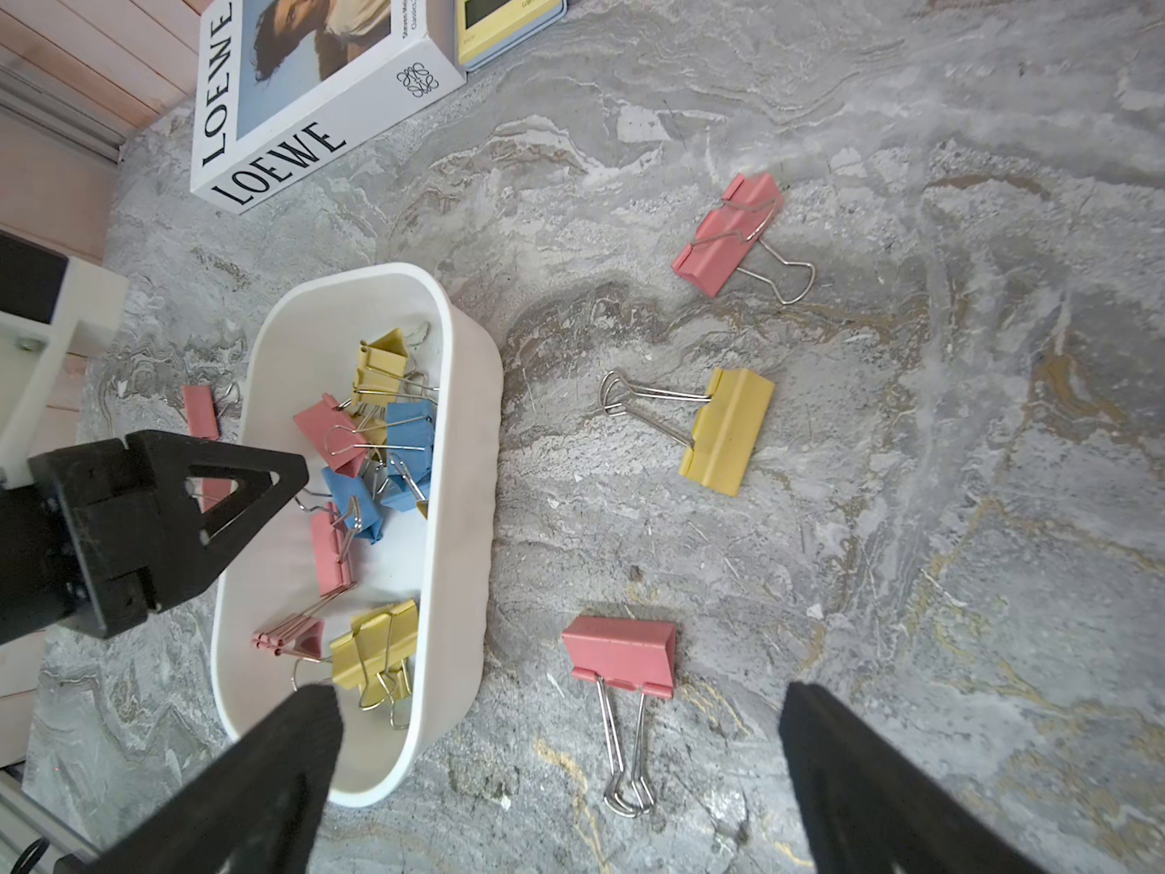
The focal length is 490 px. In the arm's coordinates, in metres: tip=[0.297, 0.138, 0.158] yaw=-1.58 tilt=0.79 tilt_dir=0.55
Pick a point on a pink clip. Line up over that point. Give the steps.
Pink clip: pixel (623, 650)
Spot straight below the gripper: (719, 607)
Gap right in the image ≈ -0.041 m
Gap up in the image ≈ -0.019 m
Image right, in the arm's axes = (cos(yaw), sin(yaw)) = (cos(-1.58), sin(-1.58)) = (-0.009, -1.000)
Image up, in the arm's axes = (-sin(yaw), cos(yaw)) = (1.000, -0.009)
Move = gap right × image right + gap up × image up = -0.041 × (-0.009, -1.000) + (-0.019) × (1.000, -0.009) = (-0.019, 0.041) m
Target = tip + move = (0.297, 0.138) + (-0.019, 0.041) = (0.278, 0.179) m
Length of the move = √((-0.019)² + 0.041²) = 0.045 m
Lined up before moving (within 0.02 m)? 0.045 ≥ 0.02, so no
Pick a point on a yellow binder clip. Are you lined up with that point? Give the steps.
Yellow binder clip: pixel (720, 441)
Spot straight below the gripper: (719, 607)
Gap right in the image ≈ 0.008 m
Gap up in the image ≈ 0.068 m
Image right, in the arm's axes = (cos(yaw), sin(yaw)) = (cos(-1.58), sin(-1.58)) = (-0.009, -1.000)
Image up, in the arm's axes = (-sin(yaw), cos(yaw)) = (1.000, -0.009)
Move = gap right × image right + gap up × image up = 0.008 × (-0.009, -1.000) + 0.068 × (1.000, -0.009) = (0.068, -0.009) m
Target = tip + move = (0.297, 0.138) + (0.068, -0.009) = (0.365, 0.129) m
Length of the move = √(0.068² + (-0.009)²) = 0.069 m
Lined up (within 0.02 m)? 0.069 ≥ 0.02, so no
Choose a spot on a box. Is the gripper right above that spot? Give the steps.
Box: pixel (312, 71)
Spot straight below the gripper: (719, 607)
Gap right in the image ≈ -0.267 m
Gap up in the image ≈ 0.343 m
Image right, in the arm's axes = (cos(yaw), sin(yaw)) = (cos(-1.58), sin(-1.58)) = (-0.009, -1.000)
Image up, in the arm's axes = (-sin(yaw), cos(yaw)) = (1.000, -0.009)
Move = gap right × image right + gap up × image up = -0.267 × (-0.009, -1.000) + 0.343 × (1.000, -0.009) = (0.345, 0.264) m
Target = tip + move = (0.297, 0.138) + (0.345, 0.264) = (0.642, 0.402) m
Length of the move = √(0.345² + 0.264²) = 0.434 m
Lined up (within 0.02 m)? 0.434 ≥ 0.02, so no
